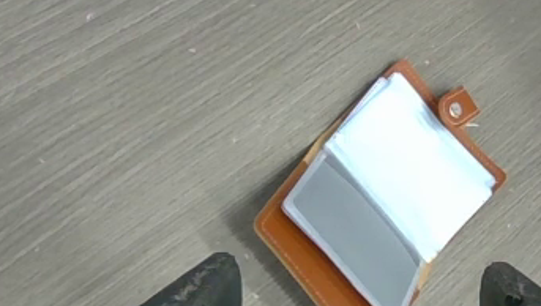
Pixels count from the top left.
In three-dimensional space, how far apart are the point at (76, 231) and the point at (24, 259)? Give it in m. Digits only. 0.026
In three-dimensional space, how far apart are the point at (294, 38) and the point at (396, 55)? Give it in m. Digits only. 0.068
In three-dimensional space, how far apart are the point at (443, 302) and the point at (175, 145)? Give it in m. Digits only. 0.187
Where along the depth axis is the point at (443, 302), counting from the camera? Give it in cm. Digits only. 40.9
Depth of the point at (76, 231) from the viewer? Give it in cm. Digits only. 35.0
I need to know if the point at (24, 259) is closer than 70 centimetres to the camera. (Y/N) Y
